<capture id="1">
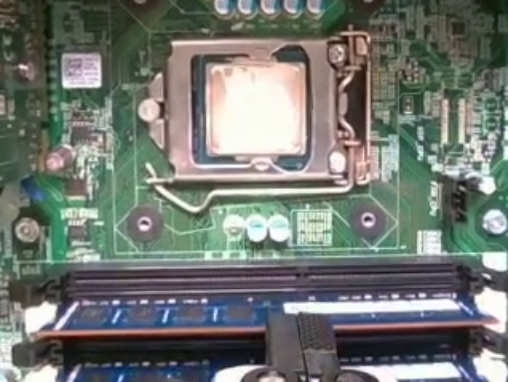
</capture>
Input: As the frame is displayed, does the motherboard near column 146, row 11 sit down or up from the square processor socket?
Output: Up
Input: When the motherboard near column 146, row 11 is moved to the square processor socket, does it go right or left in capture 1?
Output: Right
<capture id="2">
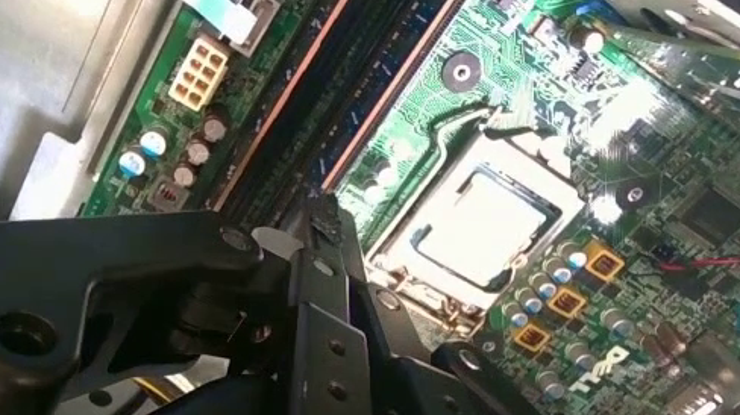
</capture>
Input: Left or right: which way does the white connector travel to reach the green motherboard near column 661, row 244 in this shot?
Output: Right
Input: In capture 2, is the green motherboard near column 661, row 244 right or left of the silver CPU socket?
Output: Right
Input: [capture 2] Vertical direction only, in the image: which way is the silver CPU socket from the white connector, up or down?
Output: Down
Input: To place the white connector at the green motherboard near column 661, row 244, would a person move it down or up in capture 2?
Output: Down
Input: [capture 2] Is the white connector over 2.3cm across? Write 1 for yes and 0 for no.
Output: 0
